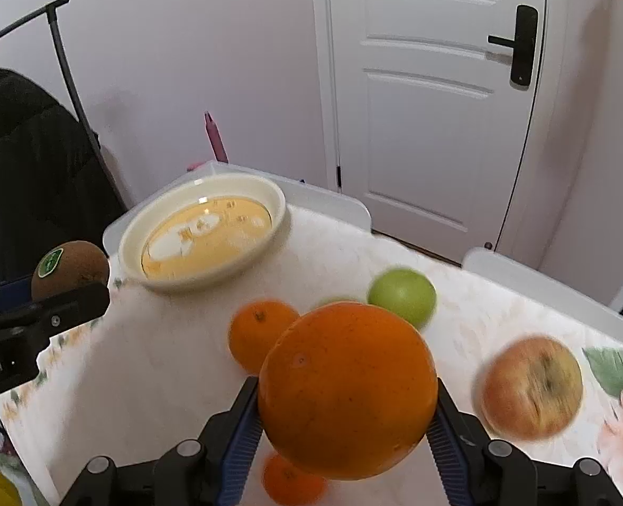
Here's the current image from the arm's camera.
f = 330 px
what's the gap in depth from the reddish apple at pixel <531, 386> to the green apple at pixel <402, 296>
A: 3 inches B: 6 inches
A

what's the gap in depth from the small mandarin at pixel <293, 481> to pixel <412, 91>
A: 16 inches B: 34 inches
B

what's the gap in depth from the floral tablecloth at pixel <172, 392> to the plate at pixel <277, 206>
A: 5 inches B: 2 inches C: 11 inches D: 23 inches
A

what's the gap in depth from pixel <218, 450> to pixel <256, 95>
A: 57 inches B: 36 inches C: 90 inches D: 23 inches
B

